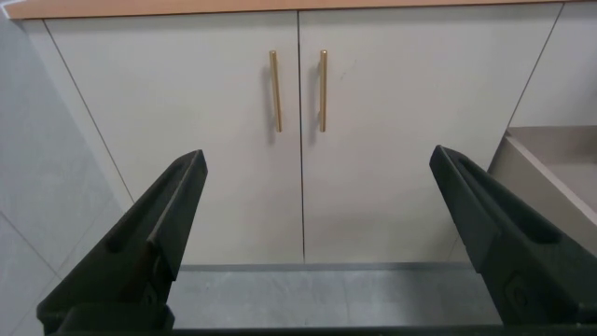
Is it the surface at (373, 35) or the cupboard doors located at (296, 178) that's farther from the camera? The cupboard doors located at (296, 178)
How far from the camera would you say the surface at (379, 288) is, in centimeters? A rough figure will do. Approximately 89 centimetres
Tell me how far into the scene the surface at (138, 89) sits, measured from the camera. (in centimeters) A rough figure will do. Approximately 53 centimetres
